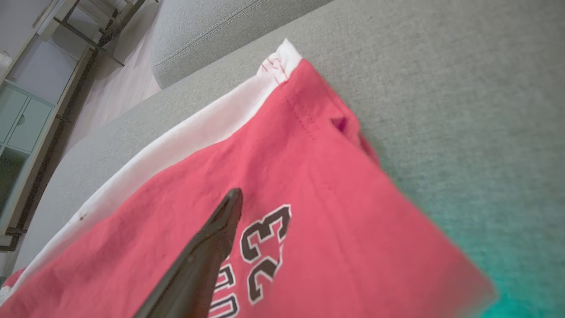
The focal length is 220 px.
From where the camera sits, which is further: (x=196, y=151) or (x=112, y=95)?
(x=112, y=95)

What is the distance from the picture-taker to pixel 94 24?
2.04 m

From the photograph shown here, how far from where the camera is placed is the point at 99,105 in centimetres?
157.5

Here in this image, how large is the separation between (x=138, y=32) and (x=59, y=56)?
0.71 m

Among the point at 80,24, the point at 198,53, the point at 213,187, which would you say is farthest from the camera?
the point at 80,24

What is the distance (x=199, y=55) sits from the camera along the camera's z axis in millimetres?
361

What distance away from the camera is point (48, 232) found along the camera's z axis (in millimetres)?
247

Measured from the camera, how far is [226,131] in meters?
0.13

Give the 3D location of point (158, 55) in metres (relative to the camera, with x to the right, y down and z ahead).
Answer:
(-0.227, -0.220, 0.389)

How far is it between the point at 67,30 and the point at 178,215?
9.168ft

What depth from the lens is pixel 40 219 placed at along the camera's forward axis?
11.53 inches

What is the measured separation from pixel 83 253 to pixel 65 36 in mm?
2720

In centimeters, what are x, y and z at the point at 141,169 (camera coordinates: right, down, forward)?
(-9.1, -0.5, 13.9)

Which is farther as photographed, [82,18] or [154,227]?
[82,18]

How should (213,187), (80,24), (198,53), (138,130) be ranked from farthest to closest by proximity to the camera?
(80,24)
(198,53)
(138,130)
(213,187)

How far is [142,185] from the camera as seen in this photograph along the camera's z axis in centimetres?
13.0

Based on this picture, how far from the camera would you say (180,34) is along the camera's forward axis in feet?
1.17

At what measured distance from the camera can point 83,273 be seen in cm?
12.4

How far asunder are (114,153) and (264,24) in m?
0.26

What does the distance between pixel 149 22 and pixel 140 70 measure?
2.078 ft

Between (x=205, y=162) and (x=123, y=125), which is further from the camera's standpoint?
(x=123, y=125)

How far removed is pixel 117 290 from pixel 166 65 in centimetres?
40.0

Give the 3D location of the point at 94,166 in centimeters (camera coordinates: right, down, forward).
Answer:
(-21.4, -1.2, 24.2)
